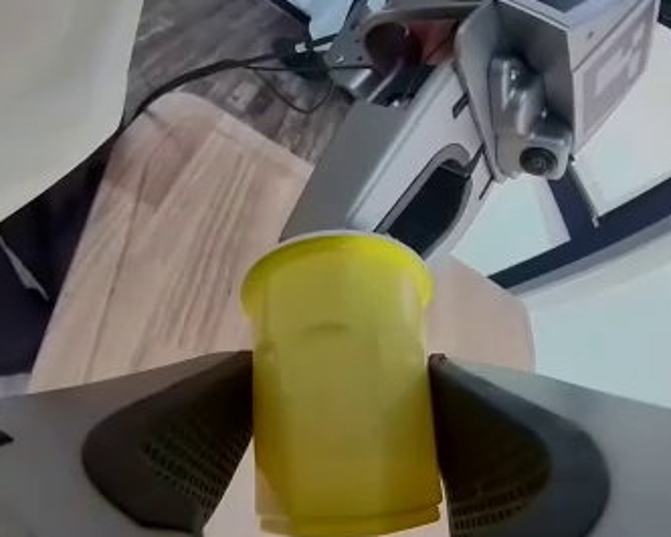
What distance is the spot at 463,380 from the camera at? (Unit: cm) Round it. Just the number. 8
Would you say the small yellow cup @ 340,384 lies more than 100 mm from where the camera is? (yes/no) No.
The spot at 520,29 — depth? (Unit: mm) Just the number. 74
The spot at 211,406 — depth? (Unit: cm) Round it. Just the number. 7
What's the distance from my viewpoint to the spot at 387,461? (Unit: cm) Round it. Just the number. 7
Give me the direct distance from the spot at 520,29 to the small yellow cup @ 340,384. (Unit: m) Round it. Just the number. 0.13
